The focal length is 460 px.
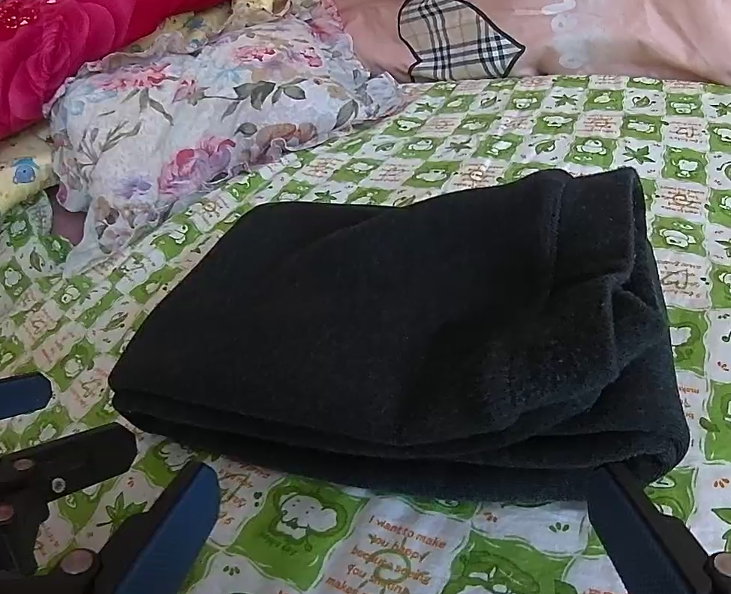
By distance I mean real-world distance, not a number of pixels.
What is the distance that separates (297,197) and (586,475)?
351mm

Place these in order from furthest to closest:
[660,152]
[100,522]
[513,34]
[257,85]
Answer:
[257,85] → [513,34] → [660,152] → [100,522]

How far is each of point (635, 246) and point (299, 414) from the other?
0.437 feet

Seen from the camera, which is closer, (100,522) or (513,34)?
(100,522)

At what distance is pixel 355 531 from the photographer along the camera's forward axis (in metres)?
0.155

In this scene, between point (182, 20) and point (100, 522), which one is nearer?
point (100, 522)

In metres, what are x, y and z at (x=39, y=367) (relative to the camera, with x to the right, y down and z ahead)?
(-0.268, 0.050, 0.307)

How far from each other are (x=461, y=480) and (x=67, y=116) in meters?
0.544

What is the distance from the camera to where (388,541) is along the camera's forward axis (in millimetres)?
149

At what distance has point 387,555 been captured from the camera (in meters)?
0.144

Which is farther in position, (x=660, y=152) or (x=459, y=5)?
(x=459, y=5)

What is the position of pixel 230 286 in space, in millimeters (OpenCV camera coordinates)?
(-67, -6, 223)

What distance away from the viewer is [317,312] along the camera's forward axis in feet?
0.598

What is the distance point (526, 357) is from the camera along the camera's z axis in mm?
125

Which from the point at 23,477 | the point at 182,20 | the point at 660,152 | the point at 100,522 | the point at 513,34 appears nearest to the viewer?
the point at 23,477

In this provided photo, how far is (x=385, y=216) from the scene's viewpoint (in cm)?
20.7

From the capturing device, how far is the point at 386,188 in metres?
0.385

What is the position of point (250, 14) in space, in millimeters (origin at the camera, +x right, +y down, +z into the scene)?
(-167, -396, 547)

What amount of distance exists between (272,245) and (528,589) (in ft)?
0.657

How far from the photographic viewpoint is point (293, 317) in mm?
185

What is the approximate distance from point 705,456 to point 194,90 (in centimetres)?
57.7

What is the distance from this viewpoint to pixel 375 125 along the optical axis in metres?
0.497

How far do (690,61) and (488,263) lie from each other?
0.409 m
